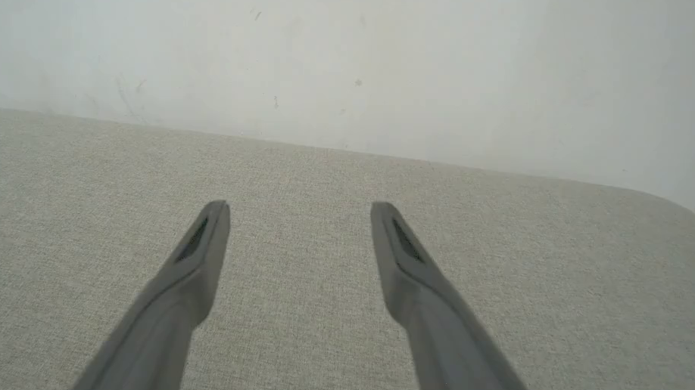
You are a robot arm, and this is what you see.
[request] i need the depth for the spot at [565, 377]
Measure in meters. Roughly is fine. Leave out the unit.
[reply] 0.25
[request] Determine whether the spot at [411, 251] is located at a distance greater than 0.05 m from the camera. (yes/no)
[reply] Yes
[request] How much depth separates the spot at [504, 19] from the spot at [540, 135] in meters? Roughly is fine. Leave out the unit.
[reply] 0.11
